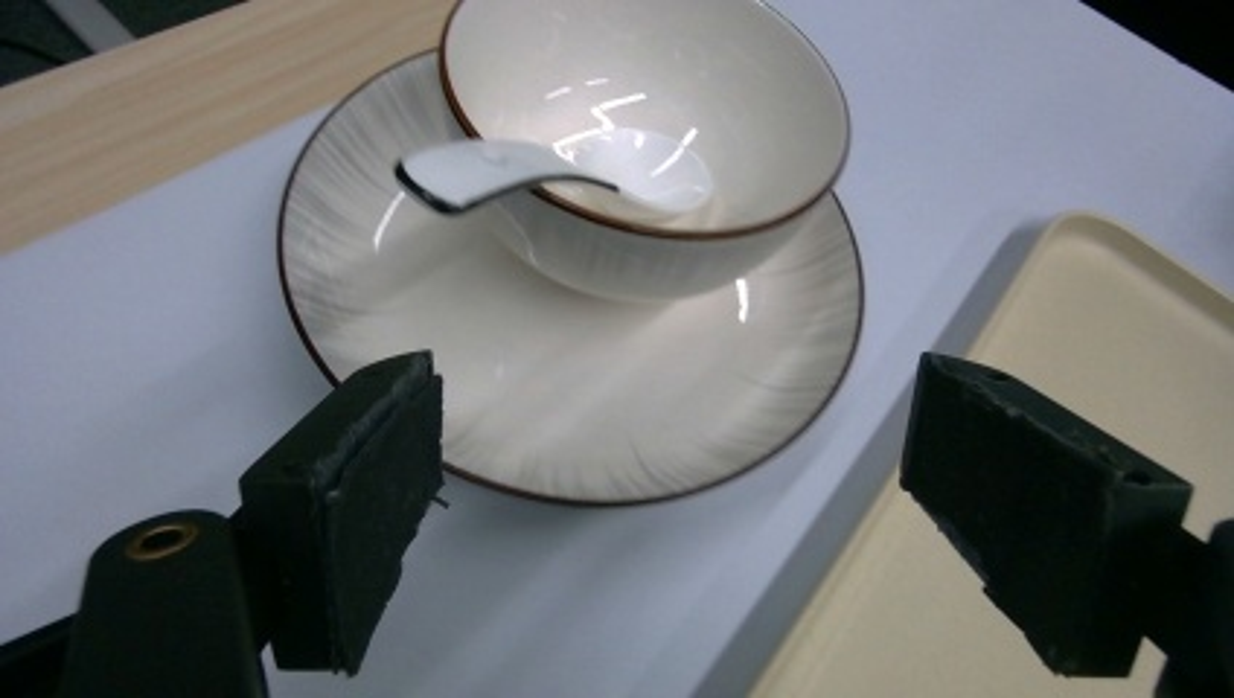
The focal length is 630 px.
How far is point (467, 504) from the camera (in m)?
0.18
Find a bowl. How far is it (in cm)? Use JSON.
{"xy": [580, 77], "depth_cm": 20.9}
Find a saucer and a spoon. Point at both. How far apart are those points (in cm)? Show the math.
Saucer: pixel (624, 399), depth ≈ 19.8 cm
Spoon: pixel (633, 161), depth ≈ 21.4 cm
Gap in the image plane ≈ 8.0 cm
Depth gap = 21.4 − 19.8 = 1.6 cm
Total distance = √(gap in the image plane² + depth gap²) = √(8.0² + 1.6²) = 8.2 cm
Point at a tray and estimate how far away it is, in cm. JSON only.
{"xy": [1107, 330], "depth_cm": 26.2}
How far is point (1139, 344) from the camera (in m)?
0.26
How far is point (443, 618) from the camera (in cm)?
16.6
